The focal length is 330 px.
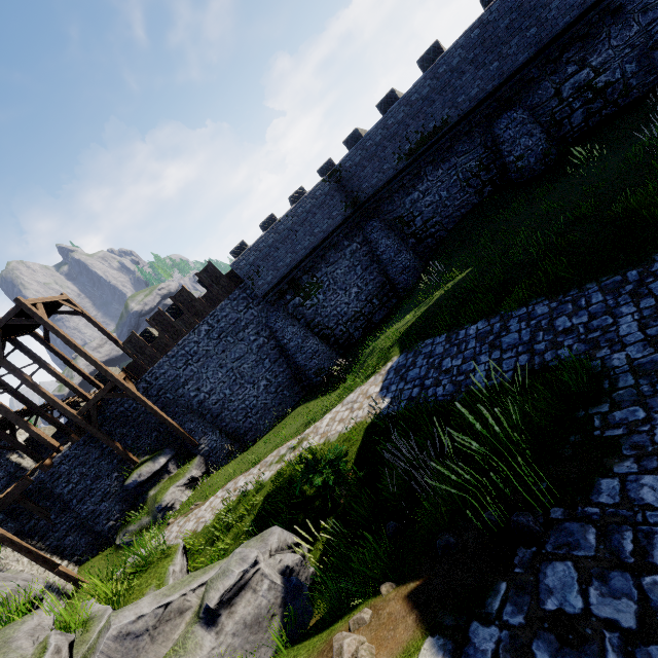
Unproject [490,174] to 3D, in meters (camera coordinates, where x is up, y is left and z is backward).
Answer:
(7.97, -8.34, -16.95)

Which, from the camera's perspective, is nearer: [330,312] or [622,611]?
[622,611]

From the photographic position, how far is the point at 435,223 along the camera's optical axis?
19469 millimetres

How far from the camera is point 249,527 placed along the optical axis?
30.2 feet

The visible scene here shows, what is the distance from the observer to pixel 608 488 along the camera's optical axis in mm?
3318

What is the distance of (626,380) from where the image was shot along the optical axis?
477cm

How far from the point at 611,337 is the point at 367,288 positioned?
16.1 m

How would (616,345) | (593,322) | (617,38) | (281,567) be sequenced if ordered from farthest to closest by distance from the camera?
1. (617,38)
2. (593,322)
3. (616,345)
4. (281,567)

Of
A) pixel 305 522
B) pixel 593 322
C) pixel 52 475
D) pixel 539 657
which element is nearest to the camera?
pixel 539 657

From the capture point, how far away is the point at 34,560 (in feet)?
52.2

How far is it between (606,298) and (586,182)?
7017mm

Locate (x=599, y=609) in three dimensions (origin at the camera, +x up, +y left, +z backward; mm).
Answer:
(-2039, -1972, -2395)

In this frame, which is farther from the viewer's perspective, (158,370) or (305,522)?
(158,370)

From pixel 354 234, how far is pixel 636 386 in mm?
17783

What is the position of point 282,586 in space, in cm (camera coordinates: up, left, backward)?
(-357, 65, -455)

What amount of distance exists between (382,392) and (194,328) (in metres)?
13.9

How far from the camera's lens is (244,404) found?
69.3 ft

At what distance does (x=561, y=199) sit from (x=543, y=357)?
797 cm

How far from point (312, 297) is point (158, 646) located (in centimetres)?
1780

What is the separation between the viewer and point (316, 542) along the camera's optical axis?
720 centimetres

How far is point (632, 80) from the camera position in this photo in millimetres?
13258

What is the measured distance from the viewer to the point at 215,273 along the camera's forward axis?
19484mm

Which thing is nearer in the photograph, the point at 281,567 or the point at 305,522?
the point at 281,567
